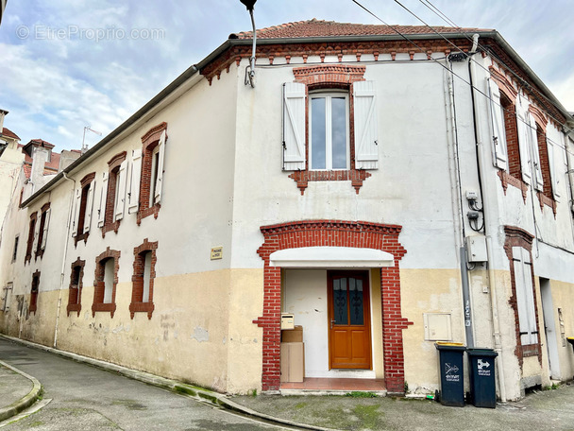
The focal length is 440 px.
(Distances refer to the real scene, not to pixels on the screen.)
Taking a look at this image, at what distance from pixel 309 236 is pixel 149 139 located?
6177 millimetres

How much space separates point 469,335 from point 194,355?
5389mm

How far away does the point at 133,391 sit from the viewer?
28.4 feet

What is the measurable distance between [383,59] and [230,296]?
5793 millimetres

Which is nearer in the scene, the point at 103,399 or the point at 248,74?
the point at 103,399

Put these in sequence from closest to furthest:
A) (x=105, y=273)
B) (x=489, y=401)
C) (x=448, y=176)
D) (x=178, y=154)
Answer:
(x=489, y=401) → (x=448, y=176) → (x=178, y=154) → (x=105, y=273)

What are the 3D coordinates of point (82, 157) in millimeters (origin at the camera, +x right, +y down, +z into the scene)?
(-7340, -2085, 15898)

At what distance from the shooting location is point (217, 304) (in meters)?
8.73

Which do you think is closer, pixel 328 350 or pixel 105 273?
pixel 328 350

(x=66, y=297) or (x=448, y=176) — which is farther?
(x=66, y=297)

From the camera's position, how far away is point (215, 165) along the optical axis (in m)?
9.59

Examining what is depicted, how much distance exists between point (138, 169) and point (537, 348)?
34.8 feet

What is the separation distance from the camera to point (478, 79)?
9102 mm

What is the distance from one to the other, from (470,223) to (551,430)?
3656 millimetres

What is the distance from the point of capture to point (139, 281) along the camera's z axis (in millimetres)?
11633

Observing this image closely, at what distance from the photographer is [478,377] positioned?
7.50 meters

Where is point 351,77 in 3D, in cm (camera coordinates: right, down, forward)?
(135, -289, 925)

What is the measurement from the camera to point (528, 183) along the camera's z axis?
1012 cm

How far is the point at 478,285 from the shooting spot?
325 inches

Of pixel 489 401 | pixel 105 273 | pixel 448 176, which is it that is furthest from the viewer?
pixel 105 273

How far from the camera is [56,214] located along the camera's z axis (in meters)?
18.5

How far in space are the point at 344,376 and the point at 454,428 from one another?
117 inches

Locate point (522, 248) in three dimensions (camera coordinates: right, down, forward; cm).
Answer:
(478, 66, 898)
